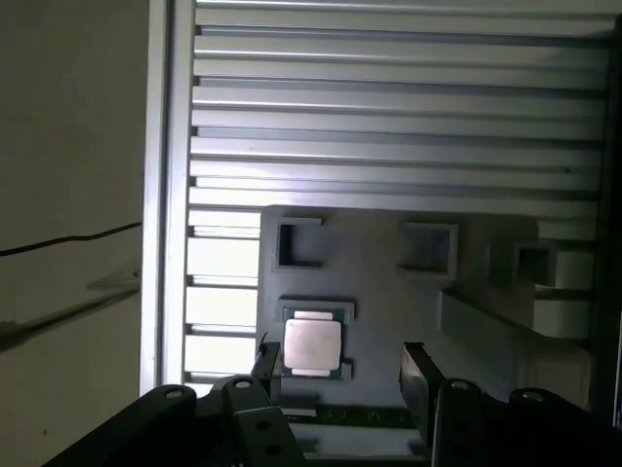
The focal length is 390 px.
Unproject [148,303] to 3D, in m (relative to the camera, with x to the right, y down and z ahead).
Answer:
(-0.132, 0.053, 0.310)

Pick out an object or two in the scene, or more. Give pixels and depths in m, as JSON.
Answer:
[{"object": "tray", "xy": [389, 293], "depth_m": 0.300}, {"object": "chip", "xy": [313, 342], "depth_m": 0.287}]

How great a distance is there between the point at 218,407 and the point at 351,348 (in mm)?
207

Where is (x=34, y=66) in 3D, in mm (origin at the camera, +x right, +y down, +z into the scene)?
(-832, -514, 1140)

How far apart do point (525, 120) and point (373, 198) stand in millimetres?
134

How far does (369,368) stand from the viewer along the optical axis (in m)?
0.303

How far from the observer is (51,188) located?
1.148 meters

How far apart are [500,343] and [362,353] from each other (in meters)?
0.128

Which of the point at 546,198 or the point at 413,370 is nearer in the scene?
the point at 413,370

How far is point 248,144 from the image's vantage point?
305 mm

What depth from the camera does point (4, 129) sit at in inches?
45.07

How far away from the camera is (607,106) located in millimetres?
293

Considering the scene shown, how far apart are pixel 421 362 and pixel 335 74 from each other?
240 millimetres

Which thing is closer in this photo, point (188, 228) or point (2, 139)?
point (188, 228)

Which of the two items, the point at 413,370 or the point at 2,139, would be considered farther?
the point at 2,139

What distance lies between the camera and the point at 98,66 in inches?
44.69

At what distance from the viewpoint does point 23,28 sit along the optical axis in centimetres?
113.8

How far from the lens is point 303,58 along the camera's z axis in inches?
11.86
